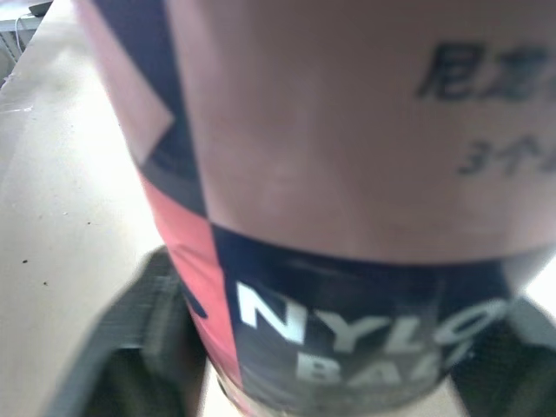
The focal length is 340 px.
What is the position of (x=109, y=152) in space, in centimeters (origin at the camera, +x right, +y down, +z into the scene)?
(-9.2, -3.1, 18.5)

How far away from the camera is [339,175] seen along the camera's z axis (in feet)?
0.13

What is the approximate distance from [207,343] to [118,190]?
0.417 ft

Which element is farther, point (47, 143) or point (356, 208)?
point (47, 143)

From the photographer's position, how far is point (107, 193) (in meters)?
0.17

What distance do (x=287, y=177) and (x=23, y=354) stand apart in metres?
0.13

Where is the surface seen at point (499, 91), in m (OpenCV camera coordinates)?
(0.022, -0.012, 0.034)

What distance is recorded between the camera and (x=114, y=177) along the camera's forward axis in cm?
17.2

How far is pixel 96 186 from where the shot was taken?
0.17m

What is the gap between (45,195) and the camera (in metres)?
0.16

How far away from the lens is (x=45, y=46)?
0.856 ft

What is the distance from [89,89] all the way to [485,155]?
25.0 cm

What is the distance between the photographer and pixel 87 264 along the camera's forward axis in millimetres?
139

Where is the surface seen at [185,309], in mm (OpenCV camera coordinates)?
(-17, 18, 62)

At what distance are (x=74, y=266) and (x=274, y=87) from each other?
138mm

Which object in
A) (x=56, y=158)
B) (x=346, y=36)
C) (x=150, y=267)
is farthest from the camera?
(x=56, y=158)

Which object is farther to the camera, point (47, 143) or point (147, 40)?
point (47, 143)

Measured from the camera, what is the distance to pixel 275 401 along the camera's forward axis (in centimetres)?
6.3

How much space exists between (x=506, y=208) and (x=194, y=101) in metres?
0.04

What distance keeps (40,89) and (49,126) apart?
0.146ft

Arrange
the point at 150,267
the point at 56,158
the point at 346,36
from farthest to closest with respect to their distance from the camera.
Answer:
the point at 56,158 → the point at 150,267 → the point at 346,36

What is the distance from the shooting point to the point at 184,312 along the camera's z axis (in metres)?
0.06

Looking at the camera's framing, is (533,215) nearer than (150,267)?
Yes
